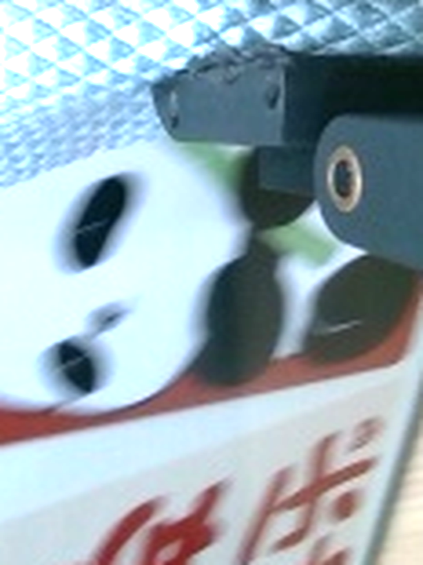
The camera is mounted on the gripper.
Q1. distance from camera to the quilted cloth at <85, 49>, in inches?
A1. Roughly 3.4 inches from the viewpoint.

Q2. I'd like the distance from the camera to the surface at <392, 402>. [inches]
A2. It's roughly 10.3 inches from the lens.

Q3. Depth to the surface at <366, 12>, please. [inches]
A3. Depth: 3.4 inches.

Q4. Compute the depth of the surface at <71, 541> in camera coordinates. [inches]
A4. Around 8.4 inches.

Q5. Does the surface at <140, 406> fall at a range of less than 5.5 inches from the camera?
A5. no

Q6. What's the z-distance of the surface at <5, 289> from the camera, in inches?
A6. Depth: 6.1 inches.

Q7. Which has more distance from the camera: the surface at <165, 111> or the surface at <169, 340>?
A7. The surface at <169, 340> lies farther out.

